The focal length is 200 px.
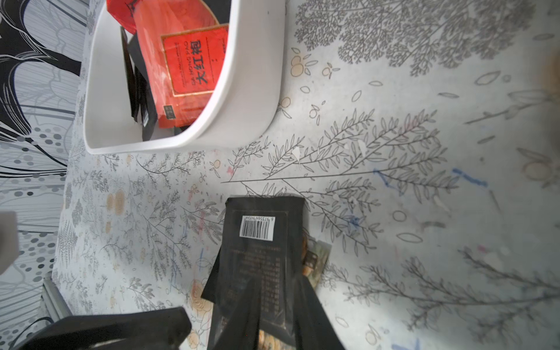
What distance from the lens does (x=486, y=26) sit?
3.76 inches

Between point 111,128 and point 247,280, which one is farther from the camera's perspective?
point 111,128

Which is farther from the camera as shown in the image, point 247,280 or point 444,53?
point 247,280

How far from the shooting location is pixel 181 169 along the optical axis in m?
0.23

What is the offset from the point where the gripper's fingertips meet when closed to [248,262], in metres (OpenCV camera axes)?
(-0.022, 0.010, 0.051)

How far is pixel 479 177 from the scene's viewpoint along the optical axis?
93mm

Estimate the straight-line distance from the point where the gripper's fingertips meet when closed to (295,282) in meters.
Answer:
0.04

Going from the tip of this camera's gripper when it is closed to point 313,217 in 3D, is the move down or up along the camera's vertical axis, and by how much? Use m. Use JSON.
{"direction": "up", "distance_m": 0.023}

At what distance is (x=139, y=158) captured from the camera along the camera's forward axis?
28.5 centimetres

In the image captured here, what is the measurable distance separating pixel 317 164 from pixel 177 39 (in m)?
0.12

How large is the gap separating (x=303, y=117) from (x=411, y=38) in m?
0.07

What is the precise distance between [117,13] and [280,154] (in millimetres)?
170

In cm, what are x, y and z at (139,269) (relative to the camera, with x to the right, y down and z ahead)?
(-18.2, 11.7, 26.0)

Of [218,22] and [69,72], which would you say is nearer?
[218,22]

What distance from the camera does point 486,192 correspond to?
9.1 cm

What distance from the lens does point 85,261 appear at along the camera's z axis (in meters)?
0.38

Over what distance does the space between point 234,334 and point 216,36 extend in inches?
6.02

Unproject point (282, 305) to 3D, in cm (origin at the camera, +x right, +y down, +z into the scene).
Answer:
(0.4, 7.9, 12.7)

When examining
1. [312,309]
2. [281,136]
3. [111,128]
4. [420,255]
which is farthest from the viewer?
[111,128]

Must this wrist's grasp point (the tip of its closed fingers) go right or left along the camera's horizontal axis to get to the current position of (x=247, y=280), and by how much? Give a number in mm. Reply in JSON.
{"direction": "left", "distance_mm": 23}

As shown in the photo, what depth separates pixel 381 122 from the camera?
0.385 feet

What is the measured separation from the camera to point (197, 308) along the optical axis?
0.19 m

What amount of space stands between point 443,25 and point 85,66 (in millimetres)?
709

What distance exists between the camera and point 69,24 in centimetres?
53.0

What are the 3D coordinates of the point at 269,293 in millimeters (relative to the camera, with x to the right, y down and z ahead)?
(-5, 75, 133)

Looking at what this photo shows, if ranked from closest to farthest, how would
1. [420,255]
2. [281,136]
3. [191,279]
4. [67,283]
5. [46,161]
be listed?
[420,255] → [281,136] → [191,279] → [67,283] → [46,161]

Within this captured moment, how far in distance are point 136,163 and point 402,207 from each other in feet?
1.10
